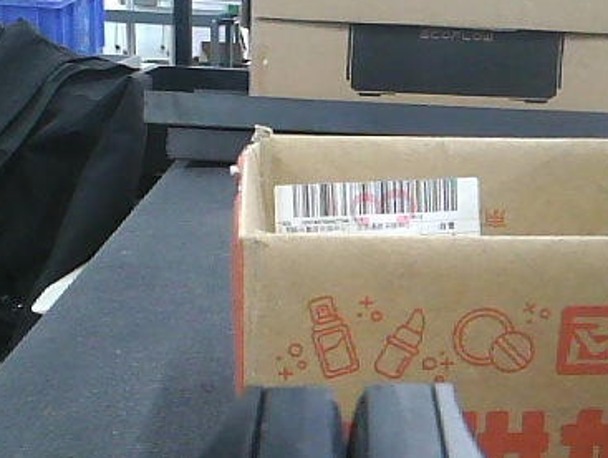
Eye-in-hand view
Q: depth of point column 441, row 286
Reply in plain English.
A: 235 mm or so.
Q: Give the 3D distance separating point column 529, row 317 and point column 592, row 349. Reply in plain English.
A: About 21 mm, straight-line.
Q: Using depth, how far is point column 441, row 286 from point column 101, row 440? Reply in plain English.
A: They're about 256 mm apart.
Q: How far into the scene is point column 388, row 24, counting from the camera? Reply in plain English.
A: 888 mm or so.
Q: Say the depth of point column 191, row 427. Reply in plain English.
A: I'd say 444 mm.
Q: Let me know the depth of point column 101, row 440. Reply in plain English.
A: Its depth is about 426 mm.
Q: I need to know which of point column 590, row 171 and point column 592, row 349 is farther from the camera. Reply in plain English.
A: Point column 590, row 171 is deeper.
Q: what is distance of point column 529, row 317 to the camera
Reply in plain English.
A: Maybe 233 mm.
